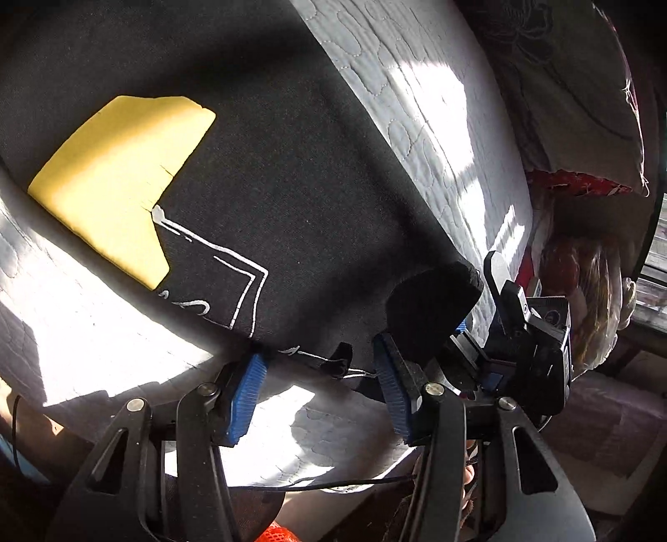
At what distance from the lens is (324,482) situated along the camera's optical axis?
17.6 centimetres

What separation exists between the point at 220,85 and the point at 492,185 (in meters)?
0.26

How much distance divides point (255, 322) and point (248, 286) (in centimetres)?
1.4

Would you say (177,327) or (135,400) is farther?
(177,327)

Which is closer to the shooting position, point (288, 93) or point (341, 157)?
point (288, 93)

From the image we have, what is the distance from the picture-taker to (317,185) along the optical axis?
10.0cm

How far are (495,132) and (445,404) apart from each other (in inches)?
11.75

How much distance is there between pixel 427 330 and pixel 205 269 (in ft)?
0.38

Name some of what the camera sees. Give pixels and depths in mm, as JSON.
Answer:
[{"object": "black pants", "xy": [292, 200], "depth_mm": 95}, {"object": "mattress", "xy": [421, 125], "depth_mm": 137}]

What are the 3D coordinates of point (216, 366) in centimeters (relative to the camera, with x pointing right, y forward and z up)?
(-4.8, 10.5, -4.3)

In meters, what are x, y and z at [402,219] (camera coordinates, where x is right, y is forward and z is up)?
(0.043, 0.130, 0.028)

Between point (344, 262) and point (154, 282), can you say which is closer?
point (154, 282)

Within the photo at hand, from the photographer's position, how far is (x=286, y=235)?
0.10 meters

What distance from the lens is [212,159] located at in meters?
0.07

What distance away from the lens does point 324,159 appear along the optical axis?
98 mm

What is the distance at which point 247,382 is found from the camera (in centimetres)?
8.6

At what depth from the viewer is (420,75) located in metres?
0.13

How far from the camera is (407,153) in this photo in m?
0.14
